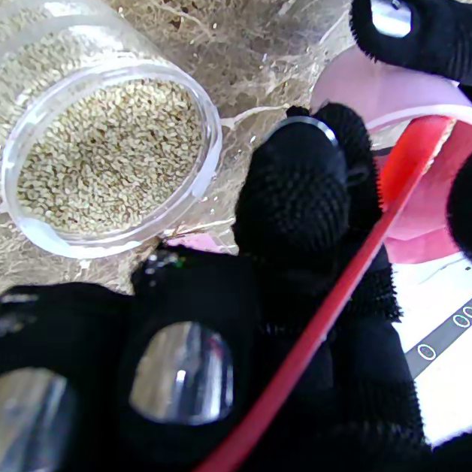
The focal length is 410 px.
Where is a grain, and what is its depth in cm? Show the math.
Pixel: (109, 164)
Edges: (38, 218), (190, 95)
Size in pixels = √((190 − 38)² + (218 − 95)²) = 196 px
Real size ≈ 7.1 cm
Distance from the camera = focal length × real size / size in pixels = 410 × 7.1 / 196 = 14.9 cm
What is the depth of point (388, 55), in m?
0.138
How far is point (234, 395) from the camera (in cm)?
6.1
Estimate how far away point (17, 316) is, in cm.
6.4
